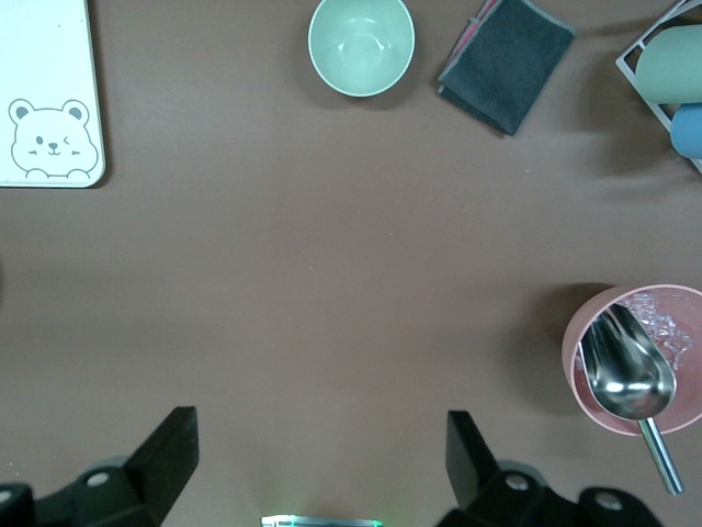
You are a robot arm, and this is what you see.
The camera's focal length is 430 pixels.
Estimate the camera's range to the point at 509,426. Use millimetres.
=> about 625 millimetres
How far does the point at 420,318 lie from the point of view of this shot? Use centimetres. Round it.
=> about 59 centimetres
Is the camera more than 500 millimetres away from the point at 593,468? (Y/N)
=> Y
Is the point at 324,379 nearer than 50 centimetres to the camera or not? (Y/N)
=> N
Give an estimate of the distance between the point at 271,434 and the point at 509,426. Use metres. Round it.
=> about 0.35 metres
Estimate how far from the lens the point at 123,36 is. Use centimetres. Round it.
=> about 53 centimetres
